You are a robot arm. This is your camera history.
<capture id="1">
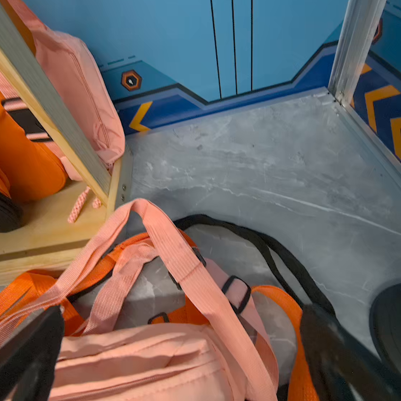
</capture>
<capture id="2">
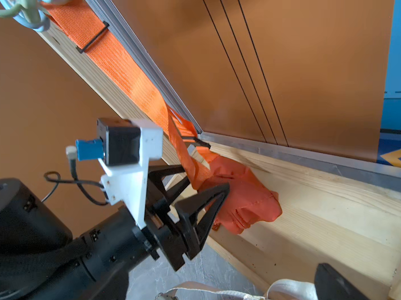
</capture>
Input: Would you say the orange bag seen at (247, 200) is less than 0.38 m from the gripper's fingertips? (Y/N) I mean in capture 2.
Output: Y
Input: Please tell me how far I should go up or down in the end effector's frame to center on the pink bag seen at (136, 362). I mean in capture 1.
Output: 0.160 m down
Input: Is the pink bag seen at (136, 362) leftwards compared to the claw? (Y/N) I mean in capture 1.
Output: Y
